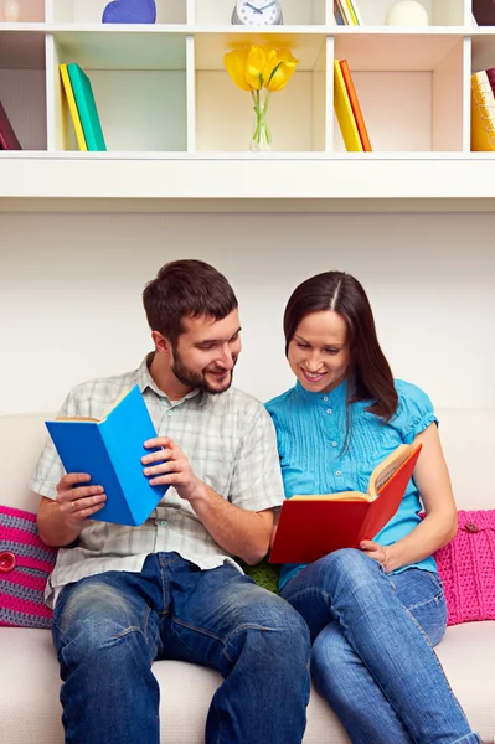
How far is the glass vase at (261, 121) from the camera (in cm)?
223.2
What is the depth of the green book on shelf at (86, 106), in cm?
216.0
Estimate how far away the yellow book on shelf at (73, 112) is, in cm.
215.2
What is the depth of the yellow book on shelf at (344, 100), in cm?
218.0
